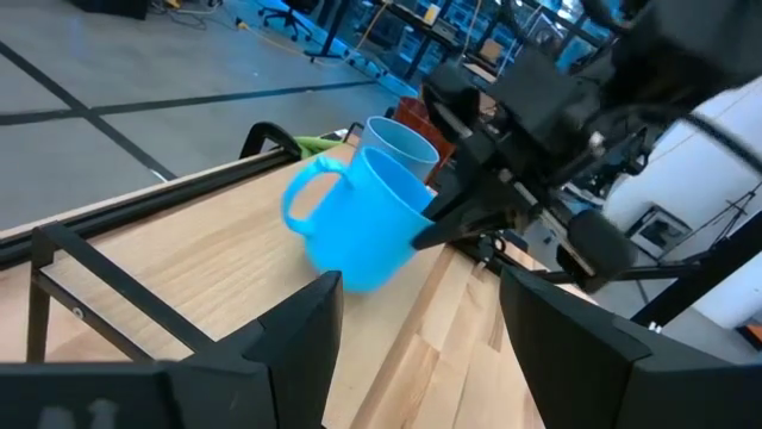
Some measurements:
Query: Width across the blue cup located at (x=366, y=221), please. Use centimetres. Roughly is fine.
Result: The real-world width of the blue cup located at (x=366, y=221) is close to 10 centimeters.
